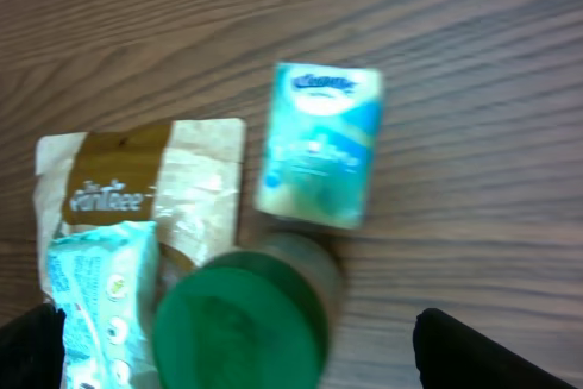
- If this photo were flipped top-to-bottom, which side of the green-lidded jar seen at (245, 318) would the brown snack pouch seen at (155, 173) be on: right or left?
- left
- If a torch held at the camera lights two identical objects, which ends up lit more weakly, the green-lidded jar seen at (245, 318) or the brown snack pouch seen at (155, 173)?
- the brown snack pouch
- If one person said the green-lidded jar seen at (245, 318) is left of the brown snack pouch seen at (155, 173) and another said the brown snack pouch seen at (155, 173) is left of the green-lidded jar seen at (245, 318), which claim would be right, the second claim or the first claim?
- the second claim
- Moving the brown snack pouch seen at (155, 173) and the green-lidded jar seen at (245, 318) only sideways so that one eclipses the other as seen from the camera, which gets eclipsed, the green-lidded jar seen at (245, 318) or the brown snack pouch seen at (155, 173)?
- the brown snack pouch
